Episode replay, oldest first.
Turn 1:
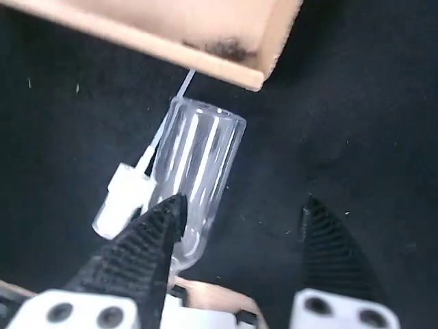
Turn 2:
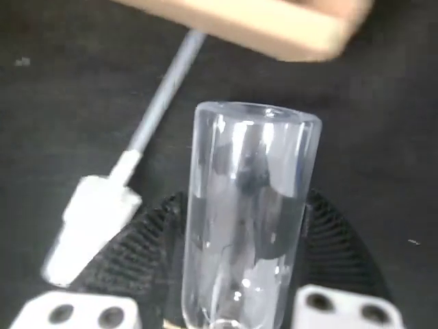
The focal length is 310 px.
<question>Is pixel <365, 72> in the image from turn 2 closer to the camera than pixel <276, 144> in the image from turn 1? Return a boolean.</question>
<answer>True</answer>
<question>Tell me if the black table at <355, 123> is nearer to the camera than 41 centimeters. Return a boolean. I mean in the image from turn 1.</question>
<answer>True</answer>
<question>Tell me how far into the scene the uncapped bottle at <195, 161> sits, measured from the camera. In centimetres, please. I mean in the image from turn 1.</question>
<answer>~18.9 centimeters</answer>
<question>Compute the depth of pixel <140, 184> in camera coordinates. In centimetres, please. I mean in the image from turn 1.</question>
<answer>~18.8 centimeters</answer>
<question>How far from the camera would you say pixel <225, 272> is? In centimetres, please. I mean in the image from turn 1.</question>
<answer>~21.4 centimeters</answer>
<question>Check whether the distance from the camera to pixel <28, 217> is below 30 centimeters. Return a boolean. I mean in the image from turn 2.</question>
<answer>True</answer>
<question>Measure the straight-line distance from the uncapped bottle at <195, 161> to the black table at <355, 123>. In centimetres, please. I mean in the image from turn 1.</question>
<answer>~10.2 centimeters</answer>
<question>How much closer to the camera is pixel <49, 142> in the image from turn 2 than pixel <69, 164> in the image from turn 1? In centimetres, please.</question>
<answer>6.4 centimeters</answer>
